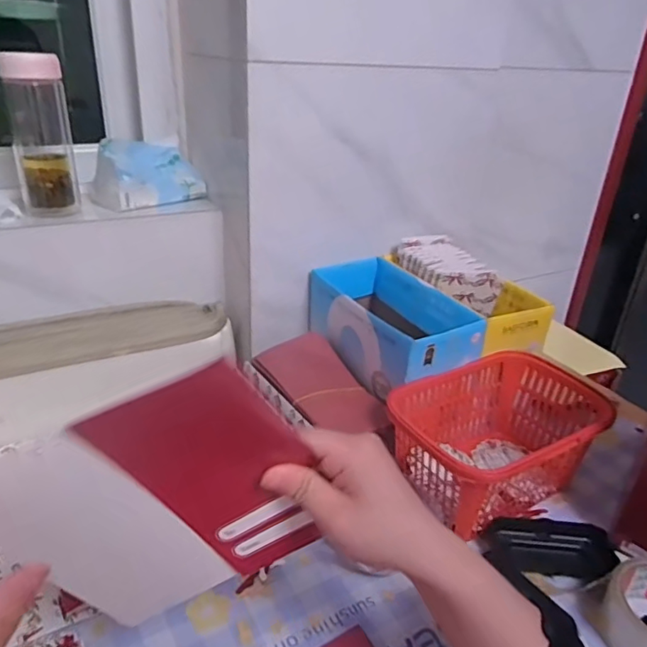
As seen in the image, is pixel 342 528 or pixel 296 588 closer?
pixel 342 528

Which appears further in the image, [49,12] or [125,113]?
[49,12]

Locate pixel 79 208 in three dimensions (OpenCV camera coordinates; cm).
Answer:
(-31.4, -14.7, 70.6)

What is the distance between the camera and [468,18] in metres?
0.713

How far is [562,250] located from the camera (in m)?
1.183

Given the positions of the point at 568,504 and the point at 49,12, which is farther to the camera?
the point at 49,12

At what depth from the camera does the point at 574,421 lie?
62.5 centimetres

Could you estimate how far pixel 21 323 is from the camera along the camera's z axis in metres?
0.675

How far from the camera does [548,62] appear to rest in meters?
0.923

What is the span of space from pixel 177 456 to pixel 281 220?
0.448 meters

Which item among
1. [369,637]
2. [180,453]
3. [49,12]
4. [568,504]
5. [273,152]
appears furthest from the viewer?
[49,12]

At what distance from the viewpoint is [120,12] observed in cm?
76.0

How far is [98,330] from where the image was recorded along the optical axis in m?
0.672

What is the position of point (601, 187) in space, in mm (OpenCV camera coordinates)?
(579, -282, 1144)

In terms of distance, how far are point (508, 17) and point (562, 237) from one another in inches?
21.57

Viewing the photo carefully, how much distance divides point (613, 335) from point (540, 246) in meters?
0.568

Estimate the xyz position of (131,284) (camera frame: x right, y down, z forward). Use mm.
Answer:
(-258, -52, 738)

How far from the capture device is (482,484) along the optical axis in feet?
1.575

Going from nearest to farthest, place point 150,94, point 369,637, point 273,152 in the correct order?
point 369,637
point 273,152
point 150,94

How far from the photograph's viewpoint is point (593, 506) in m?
0.598

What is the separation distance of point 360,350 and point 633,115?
0.833 metres

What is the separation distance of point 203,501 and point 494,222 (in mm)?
872

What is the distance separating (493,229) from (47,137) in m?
0.750
